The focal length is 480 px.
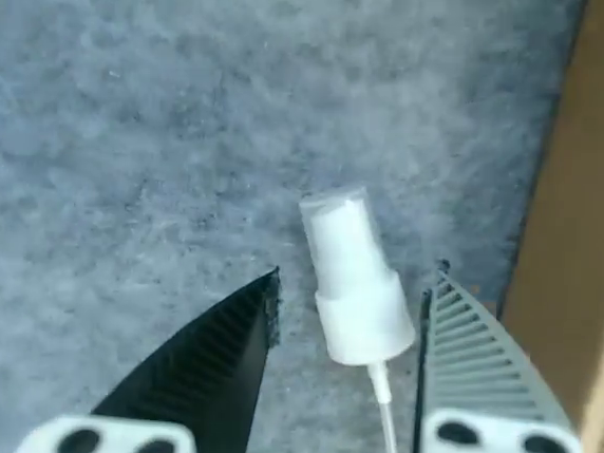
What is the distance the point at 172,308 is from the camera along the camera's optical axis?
0.130 m

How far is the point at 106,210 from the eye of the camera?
12.4 centimetres

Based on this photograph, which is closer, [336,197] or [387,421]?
[336,197]

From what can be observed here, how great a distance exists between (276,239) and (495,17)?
0.255 feet

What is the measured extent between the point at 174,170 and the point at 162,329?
4.4 centimetres

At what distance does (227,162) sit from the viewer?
12.2 centimetres

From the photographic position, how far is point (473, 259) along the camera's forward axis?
0.130 meters

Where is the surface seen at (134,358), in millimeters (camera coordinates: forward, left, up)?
(133, 47, -37)

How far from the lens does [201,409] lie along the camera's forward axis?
87 mm

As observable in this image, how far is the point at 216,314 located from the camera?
0.110 metres

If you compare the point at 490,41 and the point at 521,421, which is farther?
the point at 490,41

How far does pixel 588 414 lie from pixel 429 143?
69 mm

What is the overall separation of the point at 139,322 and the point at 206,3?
85 millimetres

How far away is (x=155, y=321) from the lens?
0.131m

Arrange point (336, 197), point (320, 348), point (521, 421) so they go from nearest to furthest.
point (521, 421) → point (336, 197) → point (320, 348)

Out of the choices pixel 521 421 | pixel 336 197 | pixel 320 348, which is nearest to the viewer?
pixel 521 421

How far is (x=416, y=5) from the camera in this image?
4.57 inches

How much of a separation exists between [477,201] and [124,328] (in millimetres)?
102

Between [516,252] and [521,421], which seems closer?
[521,421]

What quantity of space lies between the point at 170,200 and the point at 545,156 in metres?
0.097

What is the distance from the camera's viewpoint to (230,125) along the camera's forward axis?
4.74 inches

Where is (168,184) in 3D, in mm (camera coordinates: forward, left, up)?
(123, 35, 11)

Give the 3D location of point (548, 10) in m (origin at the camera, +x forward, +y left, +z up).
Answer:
(0.117, -0.061, 0.053)
